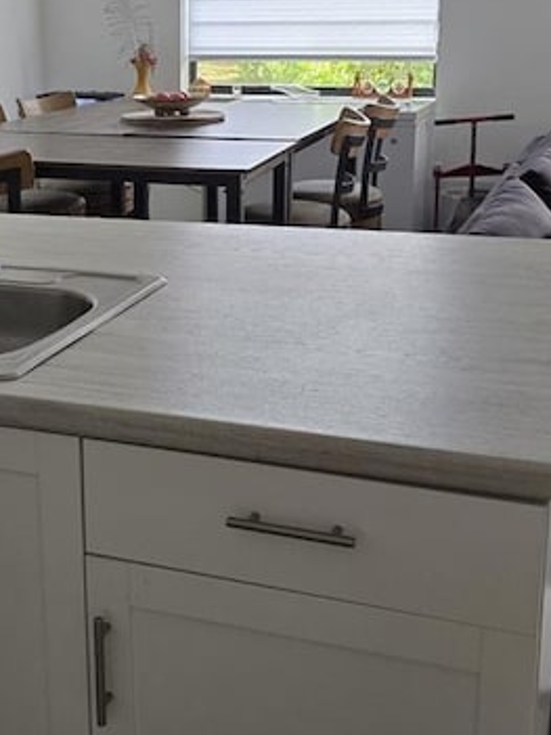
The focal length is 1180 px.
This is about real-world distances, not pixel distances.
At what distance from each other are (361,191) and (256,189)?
1.46ft

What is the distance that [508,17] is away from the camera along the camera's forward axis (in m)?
5.82

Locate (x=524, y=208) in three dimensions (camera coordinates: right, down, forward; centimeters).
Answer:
(70, -46, 340)

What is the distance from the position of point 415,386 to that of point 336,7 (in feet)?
16.8

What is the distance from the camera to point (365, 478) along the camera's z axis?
4.01 feet

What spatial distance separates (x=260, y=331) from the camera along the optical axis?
60.9 inches

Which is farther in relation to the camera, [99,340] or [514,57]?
[514,57]

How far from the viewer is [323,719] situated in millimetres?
1338

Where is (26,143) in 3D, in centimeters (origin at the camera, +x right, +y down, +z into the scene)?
(-89, -80, 408)

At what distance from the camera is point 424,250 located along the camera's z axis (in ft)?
6.62

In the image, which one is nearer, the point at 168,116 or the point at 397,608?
the point at 397,608

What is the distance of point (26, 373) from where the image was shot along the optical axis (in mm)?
1371

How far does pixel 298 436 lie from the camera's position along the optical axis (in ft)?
3.96

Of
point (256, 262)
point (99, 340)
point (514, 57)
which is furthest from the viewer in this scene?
point (514, 57)

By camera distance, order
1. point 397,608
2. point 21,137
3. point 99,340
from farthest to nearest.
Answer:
point 21,137
point 99,340
point 397,608

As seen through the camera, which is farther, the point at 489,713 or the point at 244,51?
the point at 244,51

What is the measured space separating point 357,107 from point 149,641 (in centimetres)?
387

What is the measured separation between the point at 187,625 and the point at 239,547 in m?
0.13

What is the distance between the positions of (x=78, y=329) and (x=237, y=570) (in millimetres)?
420

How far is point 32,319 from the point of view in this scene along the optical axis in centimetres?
178

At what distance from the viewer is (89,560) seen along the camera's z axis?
136 cm

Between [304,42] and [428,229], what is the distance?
3.92ft

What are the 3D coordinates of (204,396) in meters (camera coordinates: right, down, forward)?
(-0.08, 0.03, 1.31)
